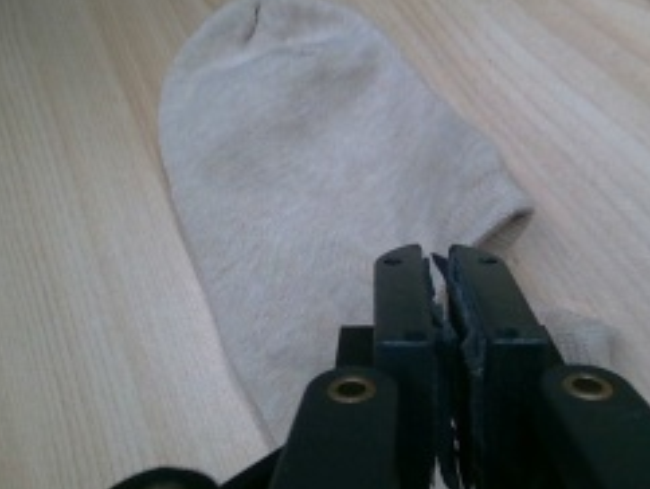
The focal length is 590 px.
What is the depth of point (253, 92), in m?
0.187
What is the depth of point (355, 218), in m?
0.164
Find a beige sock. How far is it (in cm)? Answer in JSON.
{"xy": [329, 167], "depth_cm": 17.2}
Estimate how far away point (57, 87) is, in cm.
20.5
